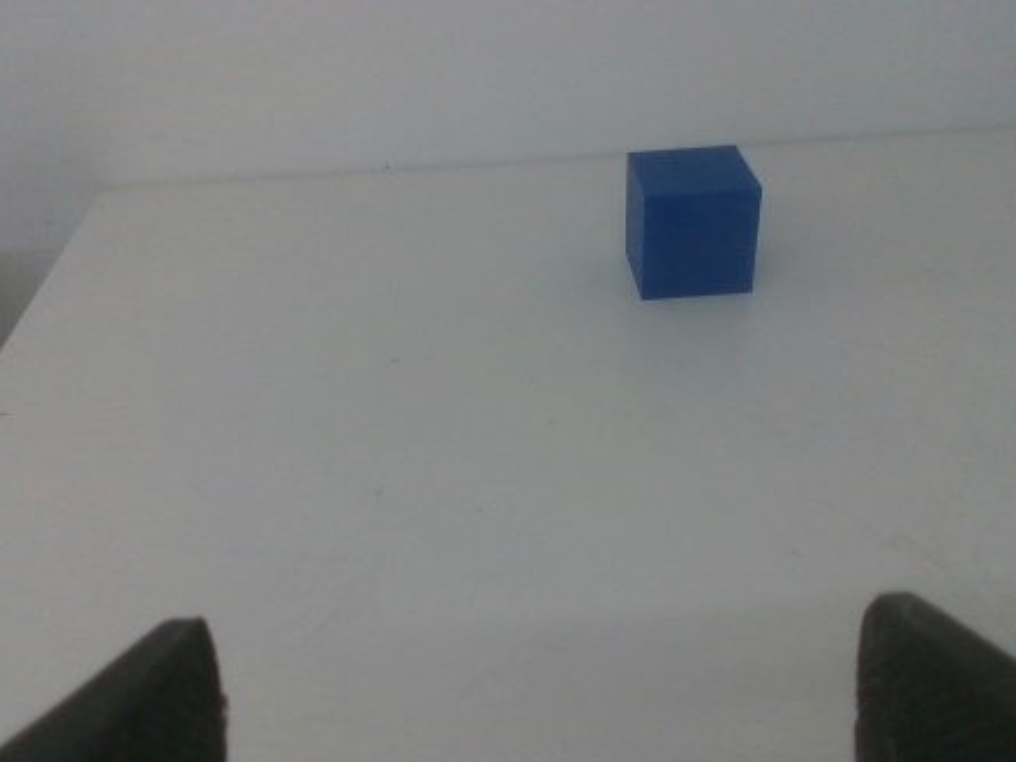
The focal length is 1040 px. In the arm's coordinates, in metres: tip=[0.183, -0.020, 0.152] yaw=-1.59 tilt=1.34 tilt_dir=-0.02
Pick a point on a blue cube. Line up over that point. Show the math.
Blue cube: at (693, 225)
Where the gripper would land: below the image
Gap right in the image ~ 0.074 m
Gap up in the image ~ 0.329 m
Image right, in the arm's axes = (cos(yaw), sin(yaw)) = (cos(-1.59), sin(-1.59)) = (-0.019, -1.000)
Image up, in the arm's axes = (-sin(yaw), cos(yaw)) = (1.000, -0.019)
Move = gap right * image right + gap up * image up = 0.074 * (-0.019, -1.000) + 0.329 * (1.000, -0.019) = (0.328, -0.080) m
Target = tip + move = (0.183, -0.020) + (0.328, -0.080) = (0.511, -0.100) m
Distance to move = sqrt(0.328**2 + (-0.080)**2) = 0.338 m
Lined up to begin with (within 0.02 m)? 0.338 >= 0.02, so no
